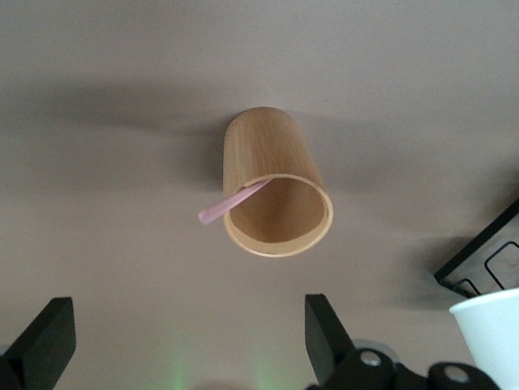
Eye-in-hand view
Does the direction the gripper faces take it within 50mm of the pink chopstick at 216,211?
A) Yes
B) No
A) Yes
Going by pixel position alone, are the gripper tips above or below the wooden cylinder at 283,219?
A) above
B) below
B) below
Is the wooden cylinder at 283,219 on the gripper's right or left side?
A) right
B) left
A) right
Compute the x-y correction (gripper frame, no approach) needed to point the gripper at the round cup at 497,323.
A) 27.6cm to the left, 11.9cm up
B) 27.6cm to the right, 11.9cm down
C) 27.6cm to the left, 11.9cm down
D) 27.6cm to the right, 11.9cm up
B) 27.6cm to the right, 11.9cm down
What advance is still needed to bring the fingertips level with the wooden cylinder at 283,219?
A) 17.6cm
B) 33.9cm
A) 17.6cm
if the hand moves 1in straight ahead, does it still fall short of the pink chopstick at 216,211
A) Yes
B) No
A) Yes
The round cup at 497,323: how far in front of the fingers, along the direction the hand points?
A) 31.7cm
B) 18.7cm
B) 18.7cm
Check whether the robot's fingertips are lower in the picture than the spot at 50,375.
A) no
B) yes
A) no
